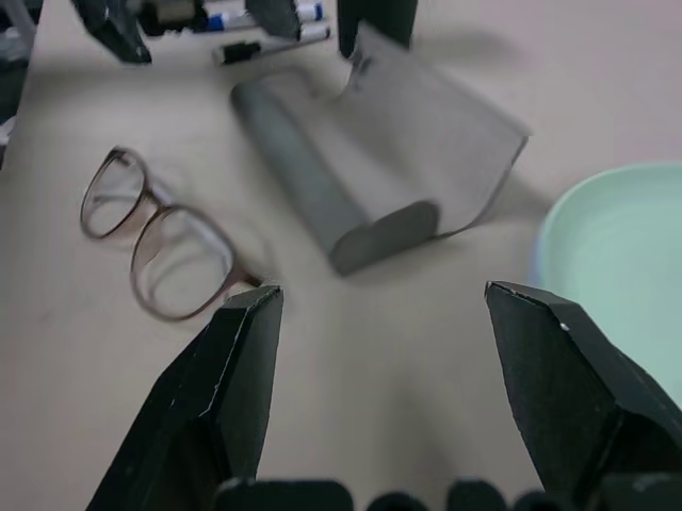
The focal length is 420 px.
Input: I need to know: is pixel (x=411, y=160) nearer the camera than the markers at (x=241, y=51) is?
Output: yes
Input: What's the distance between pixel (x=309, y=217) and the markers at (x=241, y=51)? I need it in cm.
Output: They're about 20.5 cm apart.
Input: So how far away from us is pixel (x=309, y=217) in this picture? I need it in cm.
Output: I'd say 20.1 cm.
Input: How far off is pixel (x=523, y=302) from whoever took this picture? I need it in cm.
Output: 8.4 cm from the camera.
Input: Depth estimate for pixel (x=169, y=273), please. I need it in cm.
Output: Pixel (x=169, y=273) sits about 19.8 cm away.
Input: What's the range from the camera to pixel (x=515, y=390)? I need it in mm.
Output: 87 mm.
